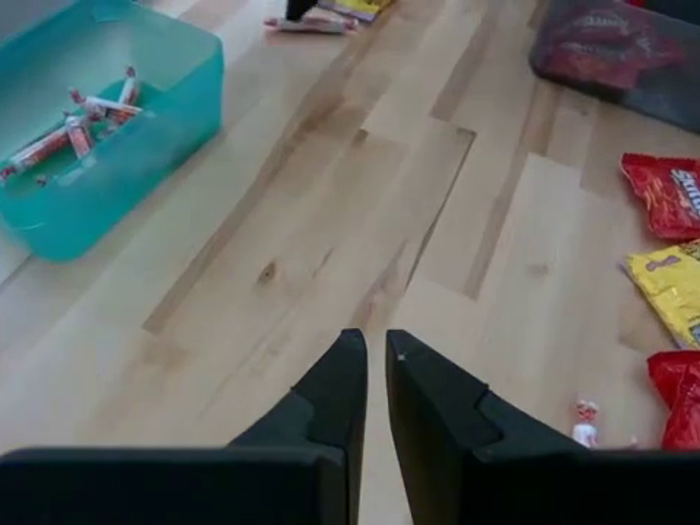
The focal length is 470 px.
Mirror this picture across its vertical midline: is the red packet at <690, 213> now left or right of centre?
left
From the camera's view, to sweep the yellow packet at <694, 289> away from the gripper, do you sweep to the right?
yes
